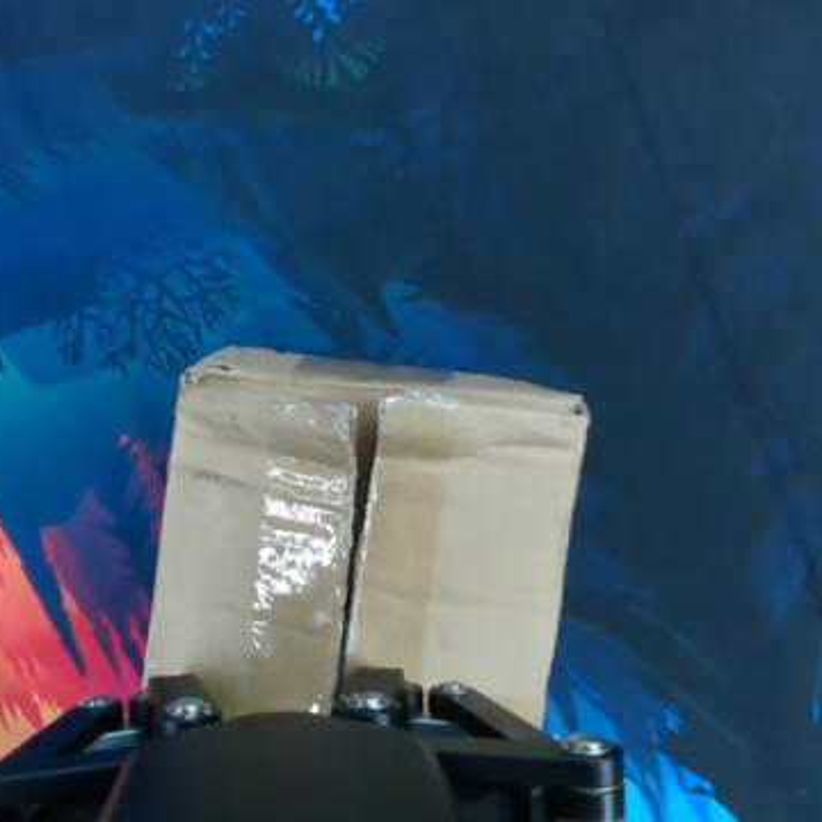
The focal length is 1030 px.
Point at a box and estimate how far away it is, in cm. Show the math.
Pixel: (329, 446)
Edges: (165, 521), (561, 570)
Apparent span = √((561 − 165)² + (570 − 521)²) = 399 px
Real span ≈ 10.6 cm
Distance from the camera = focal length × real span / apparent span = 1030 × 10.6 / 399 = 27.4 cm
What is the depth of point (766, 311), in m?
0.406
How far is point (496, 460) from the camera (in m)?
0.265
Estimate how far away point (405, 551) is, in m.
0.266
